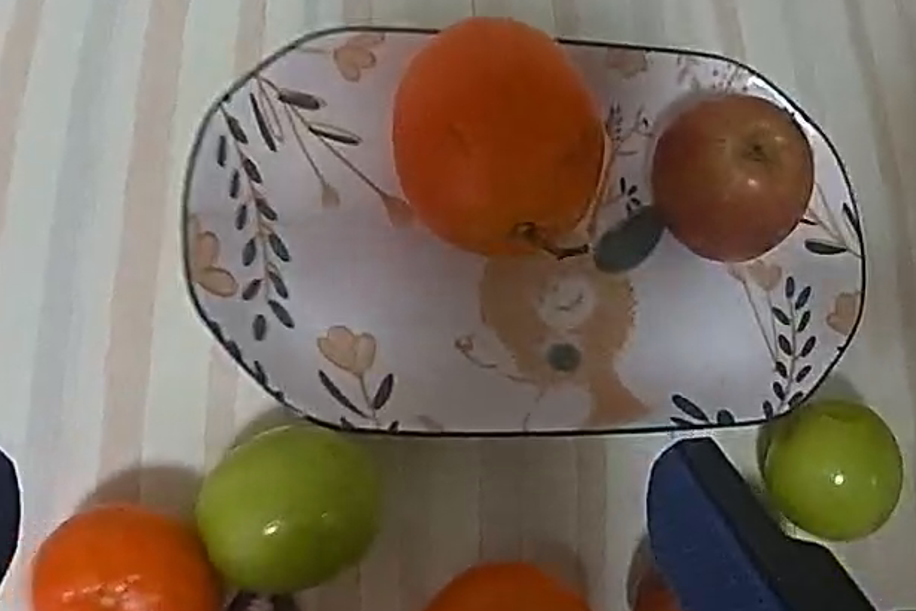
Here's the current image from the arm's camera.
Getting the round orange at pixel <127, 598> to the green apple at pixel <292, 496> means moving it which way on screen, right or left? right
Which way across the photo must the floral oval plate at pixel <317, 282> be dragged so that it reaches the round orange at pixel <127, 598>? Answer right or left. left
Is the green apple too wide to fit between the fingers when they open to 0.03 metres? yes
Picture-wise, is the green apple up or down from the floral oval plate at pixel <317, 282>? down
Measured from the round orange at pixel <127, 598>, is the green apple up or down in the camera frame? up
